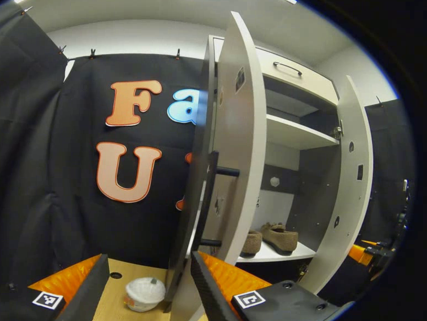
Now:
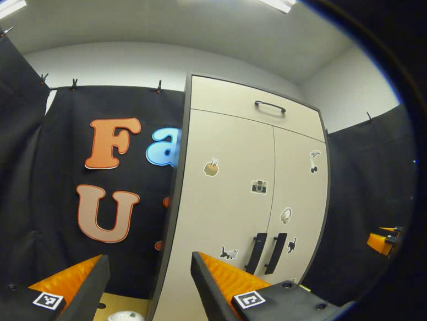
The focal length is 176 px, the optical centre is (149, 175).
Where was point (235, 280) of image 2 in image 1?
on the gripper
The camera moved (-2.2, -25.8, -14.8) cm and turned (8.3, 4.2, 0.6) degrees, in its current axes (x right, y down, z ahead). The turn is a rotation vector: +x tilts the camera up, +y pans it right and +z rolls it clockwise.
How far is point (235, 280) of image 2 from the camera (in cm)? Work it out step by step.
Match in image 1: it moves with the camera, so can't triangulate
Depth ≈ 8.8 cm
